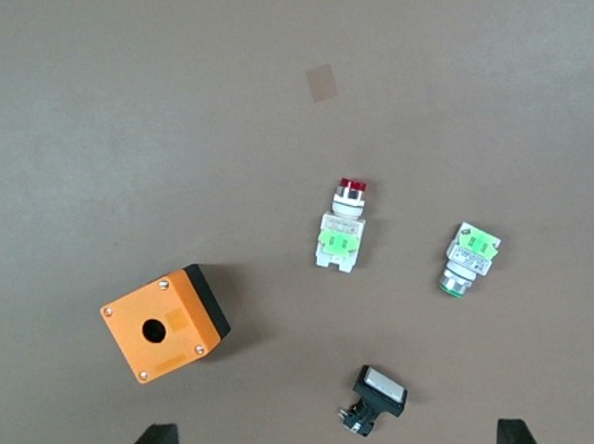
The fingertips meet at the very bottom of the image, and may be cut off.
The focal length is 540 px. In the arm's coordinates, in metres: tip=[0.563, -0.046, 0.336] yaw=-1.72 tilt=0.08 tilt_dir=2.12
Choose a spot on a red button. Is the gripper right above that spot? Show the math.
Red button: pixel (344, 226)
Spot straight below the gripper: (388, 245)
Error right in the picture ~ -0.038 m
Error up in the picture ~ 0.023 m
Picture right, in the arm's axes = (cos(yaw), sin(yaw)) = (cos(-1.72), sin(-1.72)) = (-0.149, -0.989)
Picture up, in the arm's axes = (-sin(yaw), cos(yaw)) = (0.989, -0.149)
Move = error right * picture right + error up * picture up = -0.038 * (-0.149, -0.989) + 0.023 * (0.989, -0.149) = (0.028, 0.034) m
New position = tip + move = (0.563, -0.046) + (0.028, 0.034) = (0.591, -0.012) m
Length of the move = sqrt(0.028**2 + 0.034**2) = 0.044 m
Lined up (within 0.02 m)? 0.044 >= 0.02, so no
